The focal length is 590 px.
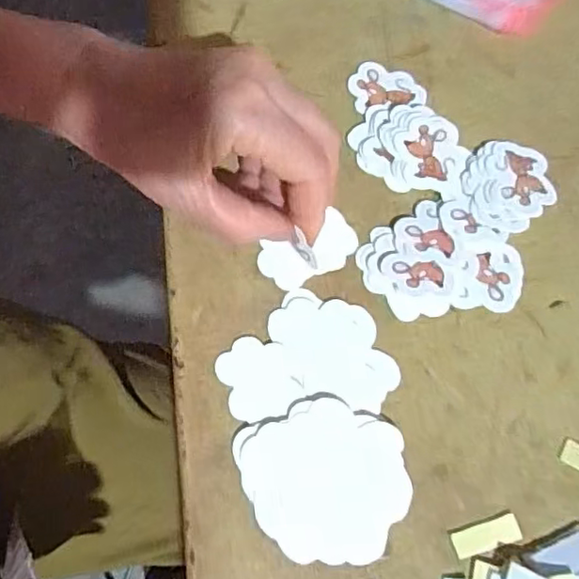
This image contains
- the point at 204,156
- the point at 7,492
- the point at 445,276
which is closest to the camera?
the point at 204,156

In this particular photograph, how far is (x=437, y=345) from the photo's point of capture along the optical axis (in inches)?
11.55

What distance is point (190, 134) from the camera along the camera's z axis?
23.2cm

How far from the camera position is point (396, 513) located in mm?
270

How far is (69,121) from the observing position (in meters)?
0.244

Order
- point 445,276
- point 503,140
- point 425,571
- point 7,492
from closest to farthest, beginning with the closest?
point 425,571 < point 445,276 < point 503,140 < point 7,492

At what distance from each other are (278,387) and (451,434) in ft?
0.255

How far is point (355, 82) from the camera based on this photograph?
32.8cm

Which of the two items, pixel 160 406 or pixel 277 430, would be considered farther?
pixel 160 406

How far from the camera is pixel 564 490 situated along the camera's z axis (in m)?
0.282

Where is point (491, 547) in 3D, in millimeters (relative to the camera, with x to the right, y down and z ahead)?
(79, 103, 271)

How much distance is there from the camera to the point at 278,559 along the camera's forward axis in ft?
0.855

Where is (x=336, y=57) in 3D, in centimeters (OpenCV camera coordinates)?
(2.6, -13.4, 33.4)

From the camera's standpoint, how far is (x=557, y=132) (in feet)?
1.093

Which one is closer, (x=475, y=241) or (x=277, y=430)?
(x=277, y=430)

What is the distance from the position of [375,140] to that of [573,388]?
148 mm

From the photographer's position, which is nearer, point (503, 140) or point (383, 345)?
point (383, 345)

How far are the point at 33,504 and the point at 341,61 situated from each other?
32.8 cm

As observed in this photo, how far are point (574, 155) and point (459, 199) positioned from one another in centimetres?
7.2

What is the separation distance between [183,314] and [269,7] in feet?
0.631

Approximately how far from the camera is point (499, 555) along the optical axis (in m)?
0.271

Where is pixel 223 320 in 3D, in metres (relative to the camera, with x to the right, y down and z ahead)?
(-0.033, 0.014, 0.284)

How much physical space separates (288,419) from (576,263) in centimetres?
16.1
